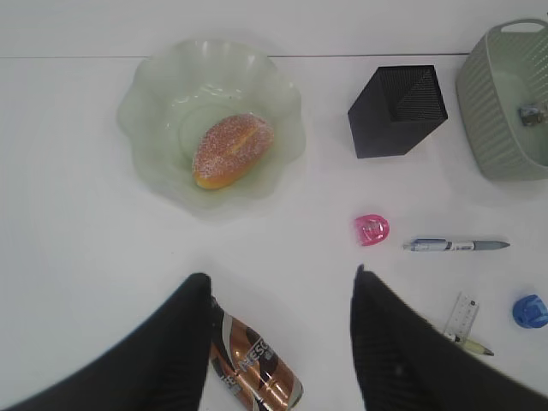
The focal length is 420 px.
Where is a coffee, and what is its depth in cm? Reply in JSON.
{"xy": [255, 368], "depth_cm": 41.4}
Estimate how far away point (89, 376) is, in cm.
7.0
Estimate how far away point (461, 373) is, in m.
0.072
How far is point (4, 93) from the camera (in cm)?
51.5
